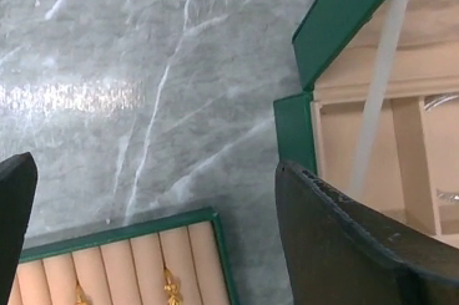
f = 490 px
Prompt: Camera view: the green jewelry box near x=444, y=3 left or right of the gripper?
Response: right

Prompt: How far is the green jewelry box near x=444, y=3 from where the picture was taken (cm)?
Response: 19.6 cm

